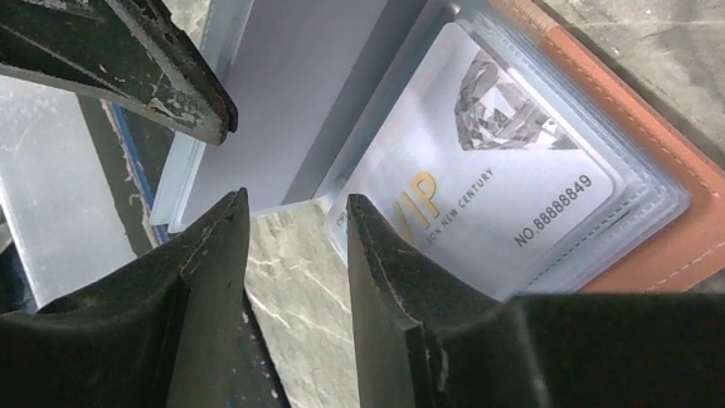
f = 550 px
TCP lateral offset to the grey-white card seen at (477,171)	4.5 centimeters to the right.
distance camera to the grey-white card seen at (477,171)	13.3 centimeters.
